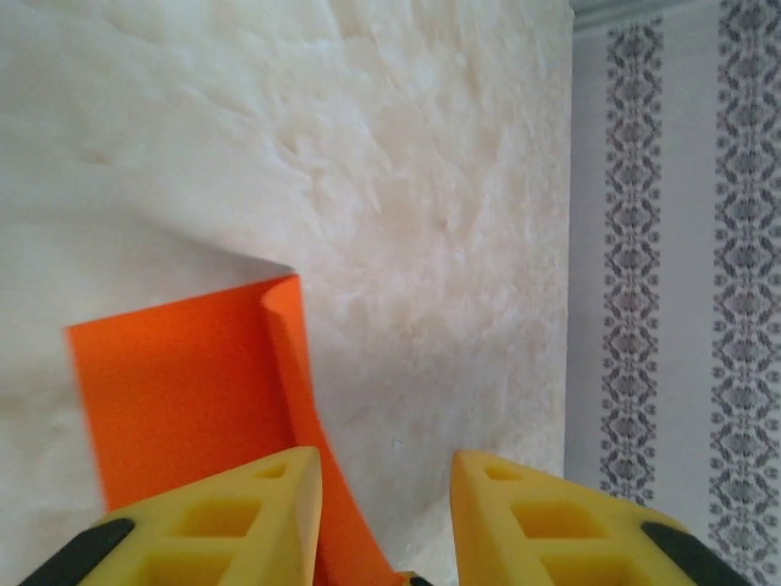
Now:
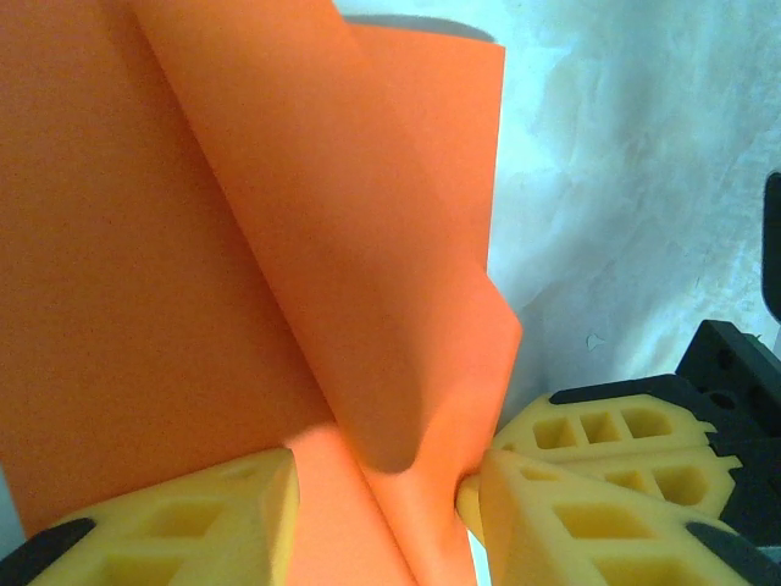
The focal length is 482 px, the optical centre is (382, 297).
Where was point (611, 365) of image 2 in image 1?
[414, 462]
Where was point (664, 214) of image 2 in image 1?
[434, 367]
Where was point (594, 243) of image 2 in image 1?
[388, 385]
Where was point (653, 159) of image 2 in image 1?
[419, 338]
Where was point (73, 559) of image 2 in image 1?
on the gripper
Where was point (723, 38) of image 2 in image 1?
[452, 274]
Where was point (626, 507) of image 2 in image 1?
on the gripper
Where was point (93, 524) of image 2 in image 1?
on the gripper
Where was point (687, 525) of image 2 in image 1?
on the gripper
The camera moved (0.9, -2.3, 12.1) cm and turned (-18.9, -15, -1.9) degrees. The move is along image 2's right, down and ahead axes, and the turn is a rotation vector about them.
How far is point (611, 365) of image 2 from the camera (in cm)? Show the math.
Same point in image 1: (414, 462)
Lens distortion: small
Without the rotation = (414, 462) rotated by (18.9, 15, 1.9) degrees = (539, 303)
Disparity in x = 539 - 611 = -72 px
Pixels from centre = 539 - 382 = 157 px
Depth = (focal length * move right - pixels from centre * move ahead) / disparity = (482 * 0.9 - 157 * 12.1) / (-72) = (433.8 - 1899.7) / (-72) = -1465.9 / (-72) = 20.4 cm
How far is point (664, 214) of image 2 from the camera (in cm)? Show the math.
Same point in image 1: (434, 367)
Lens distortion: small
Without the rotation = (434, 367) rotated by (18.9, 15, 1.9) degrees = (571, 209)
Disparity in x = 571 - 664 = -93 px
Pixels from centre = 571 - 382 = 189 px
Depth = (focal length * move right - pixels from centre * move ahead) / disparity = (482 * 0.9 - 189 * 12.1) / (-93) = (433.8 - 2286.9) / (-93) = -1853.1 / (-93) = 19.9 cm
